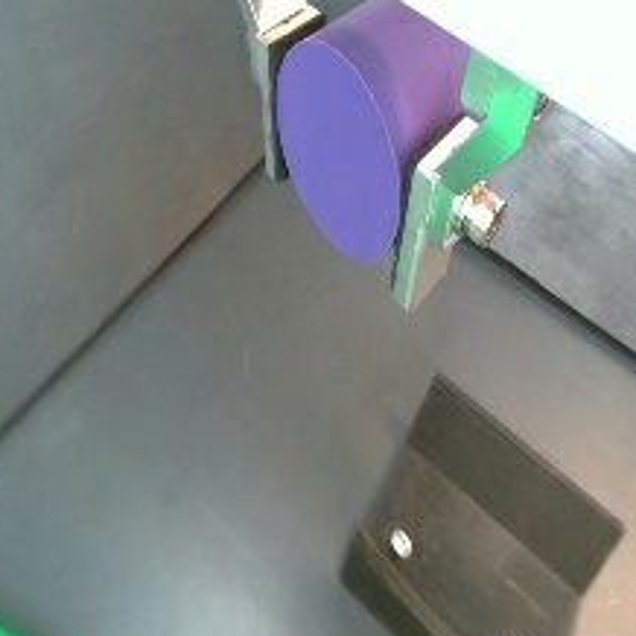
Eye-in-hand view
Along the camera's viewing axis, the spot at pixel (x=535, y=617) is 26 cm out.
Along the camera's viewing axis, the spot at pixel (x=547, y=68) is 7 cm out.
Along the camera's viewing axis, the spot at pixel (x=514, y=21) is 7 cm out.
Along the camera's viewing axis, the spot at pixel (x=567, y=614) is 26 cm out.
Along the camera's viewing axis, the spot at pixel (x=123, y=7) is 32 cm out.
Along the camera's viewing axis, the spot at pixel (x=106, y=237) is 32 cm out.
